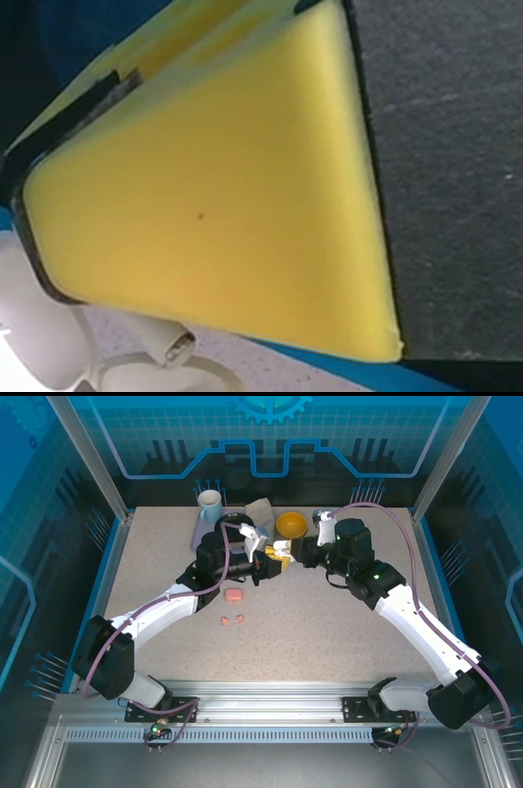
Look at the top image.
Query: the surface at x=35, y=18 further from lens than the surface at x=139, y=131
(Y/N)
Result: Y.
Query: The surface at x=383, y=164 is how far from the camera (meters)?
Result: 0.068 m.
Query: Check: the surface at x=345, y=46 nearer than 0.12 m to camera? (Y/N)
Result: Y.
Query: Guess how far the surface at x=279, y=33 is from the lens. In meters, please.
Result: 0.066 m.
Query: Say the depth of the surface at x=306, y=37. In meters, please.
Result: 0.065 m.
